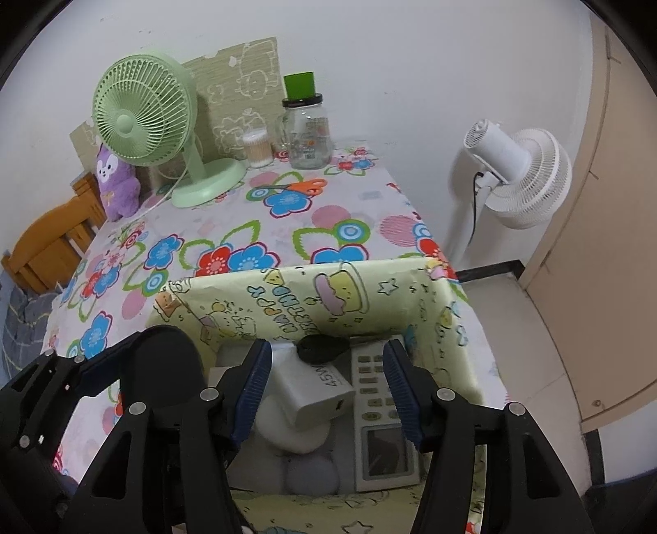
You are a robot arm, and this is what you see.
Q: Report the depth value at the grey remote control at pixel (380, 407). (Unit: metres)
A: roughly 0.159 metres
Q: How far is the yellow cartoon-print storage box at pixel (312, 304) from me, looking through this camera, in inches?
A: roughly 6.7 inches
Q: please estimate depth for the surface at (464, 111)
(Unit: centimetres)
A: roughly 47.8 centimetres
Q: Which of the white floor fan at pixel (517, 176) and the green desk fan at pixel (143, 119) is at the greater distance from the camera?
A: the white floor fan
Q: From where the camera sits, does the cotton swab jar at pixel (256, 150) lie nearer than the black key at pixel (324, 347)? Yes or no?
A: no
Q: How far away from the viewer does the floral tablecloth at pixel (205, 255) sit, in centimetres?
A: roughly 32.2 centimetres
